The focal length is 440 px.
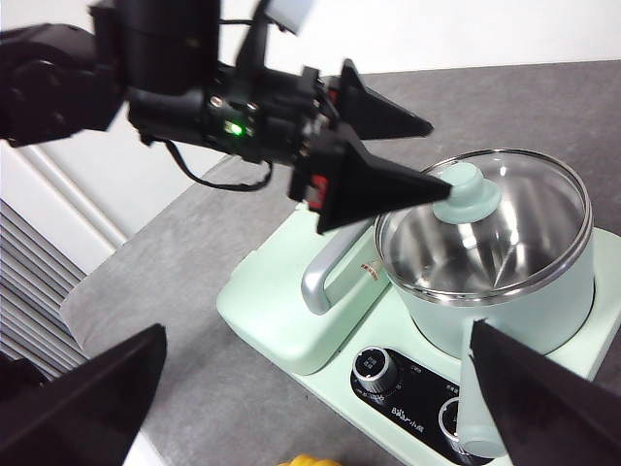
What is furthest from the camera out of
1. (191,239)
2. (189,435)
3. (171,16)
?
(191,239)

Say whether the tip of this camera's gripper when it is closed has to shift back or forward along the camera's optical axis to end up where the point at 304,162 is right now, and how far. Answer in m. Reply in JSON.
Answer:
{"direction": "forward", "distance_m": 0.151}

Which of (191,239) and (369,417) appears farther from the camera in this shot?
(191,239)

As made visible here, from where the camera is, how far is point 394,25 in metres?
0.851

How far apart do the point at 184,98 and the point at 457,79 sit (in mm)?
649

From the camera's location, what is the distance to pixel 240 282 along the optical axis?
0.495 meters

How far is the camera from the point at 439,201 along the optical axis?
300 mm

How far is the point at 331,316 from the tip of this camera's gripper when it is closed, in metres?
0.288

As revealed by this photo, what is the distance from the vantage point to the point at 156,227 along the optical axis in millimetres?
882

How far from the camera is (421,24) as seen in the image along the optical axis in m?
0.813

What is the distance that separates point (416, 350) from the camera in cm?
38.1

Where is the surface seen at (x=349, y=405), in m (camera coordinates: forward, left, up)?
(0.370, -0.027, -0.147)

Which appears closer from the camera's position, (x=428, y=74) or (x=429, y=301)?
(x=429, y=301)

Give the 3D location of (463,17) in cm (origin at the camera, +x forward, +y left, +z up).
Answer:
(75.1, -24.7, 36.5)

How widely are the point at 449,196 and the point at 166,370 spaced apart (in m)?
0.449

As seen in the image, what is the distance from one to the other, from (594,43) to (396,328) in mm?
551

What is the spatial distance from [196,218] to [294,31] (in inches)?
24.20

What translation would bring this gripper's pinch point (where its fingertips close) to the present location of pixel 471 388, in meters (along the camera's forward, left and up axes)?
(0.146, -0.093, -0.067)

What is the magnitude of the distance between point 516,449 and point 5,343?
1657mm

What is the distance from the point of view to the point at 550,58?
2.306 ft

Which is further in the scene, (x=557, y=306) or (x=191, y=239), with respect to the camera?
(x=191, y=239)

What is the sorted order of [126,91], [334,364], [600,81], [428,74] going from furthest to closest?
[428,74]
[600,81]
[334,364]
[126,91]

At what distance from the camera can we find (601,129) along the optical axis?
549 millimetres

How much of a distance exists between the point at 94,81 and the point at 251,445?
36.4cm

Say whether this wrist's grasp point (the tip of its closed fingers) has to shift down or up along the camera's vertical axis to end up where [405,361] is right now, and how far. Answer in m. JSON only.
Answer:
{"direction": "down", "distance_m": 0.082}

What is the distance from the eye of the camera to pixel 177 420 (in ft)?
1.671

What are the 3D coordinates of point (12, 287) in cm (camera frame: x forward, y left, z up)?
(134.5, 93.8, -17.3)
